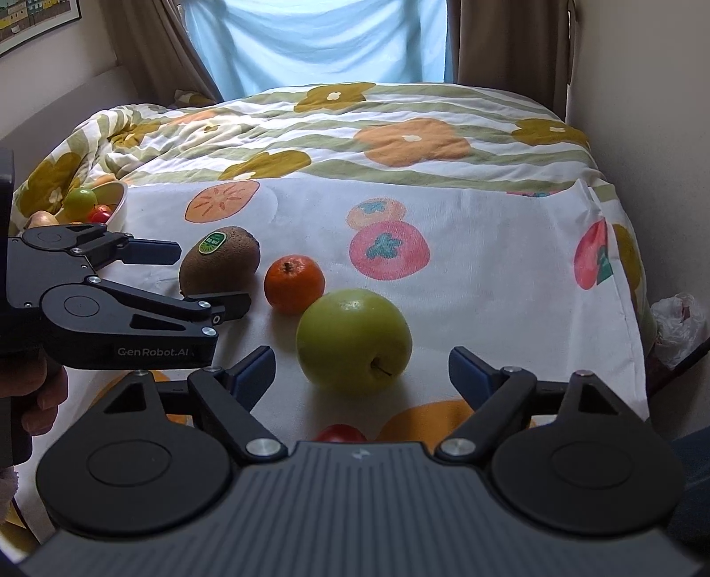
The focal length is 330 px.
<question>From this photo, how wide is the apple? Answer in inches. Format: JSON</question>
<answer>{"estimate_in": 1.8}</answer>
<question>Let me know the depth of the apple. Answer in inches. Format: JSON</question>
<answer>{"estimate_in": 4.7}</answer>
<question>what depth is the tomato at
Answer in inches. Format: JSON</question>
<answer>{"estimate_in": 5.2}</answer>
